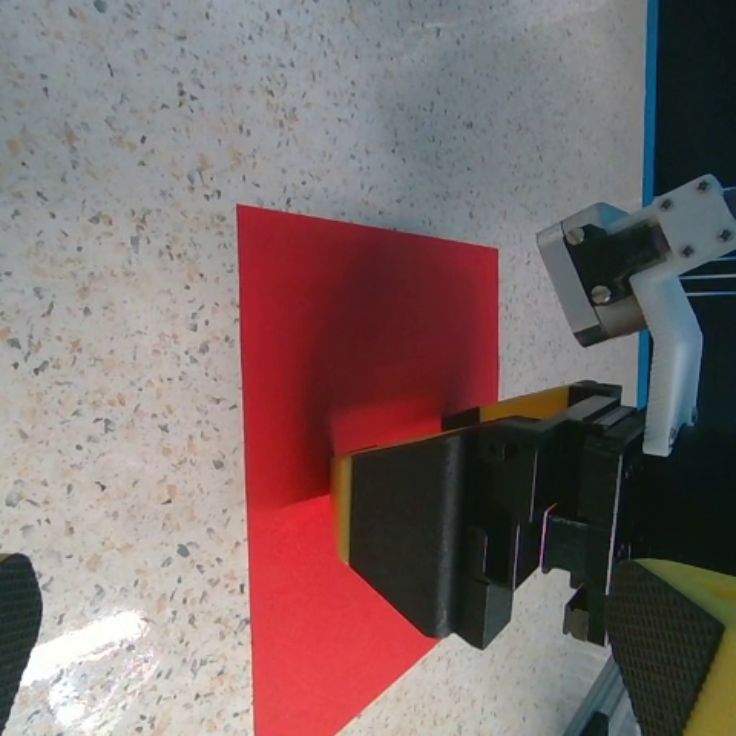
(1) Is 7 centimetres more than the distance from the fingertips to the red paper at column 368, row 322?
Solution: No
